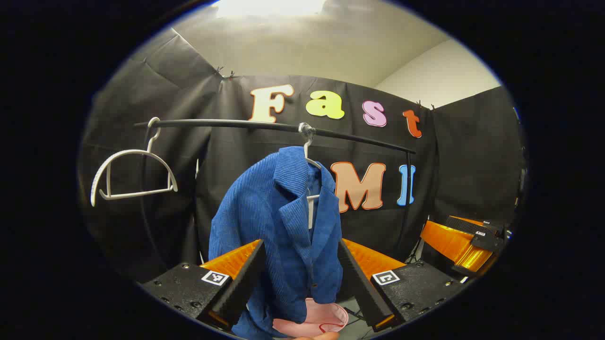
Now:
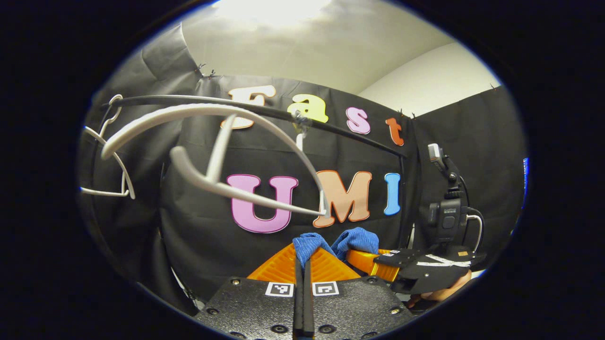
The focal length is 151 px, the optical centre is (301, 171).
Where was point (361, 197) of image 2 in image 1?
[374, 187]
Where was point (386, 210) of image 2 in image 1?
[399, 201]
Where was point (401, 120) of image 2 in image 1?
[420, 112]
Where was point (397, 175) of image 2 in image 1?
[412, 167]
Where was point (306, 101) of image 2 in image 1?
[323, 97]
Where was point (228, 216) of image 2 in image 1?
hidden
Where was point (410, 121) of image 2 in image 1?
[429, 112]
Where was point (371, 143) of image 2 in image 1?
[376, 143]
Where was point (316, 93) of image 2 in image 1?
[333, 89]
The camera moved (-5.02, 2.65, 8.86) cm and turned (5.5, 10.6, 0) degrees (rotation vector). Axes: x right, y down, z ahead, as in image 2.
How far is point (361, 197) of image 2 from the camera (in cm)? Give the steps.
Match in image 1: (374, 187)
Lens distortion: too large to triangulate
Depth by eye ≈ 74.0 cm
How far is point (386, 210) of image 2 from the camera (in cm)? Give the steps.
Match in image 1: (399, 201)
Lens distortion: too large to triangulate
Depth by eye ≈ 76.5 cm
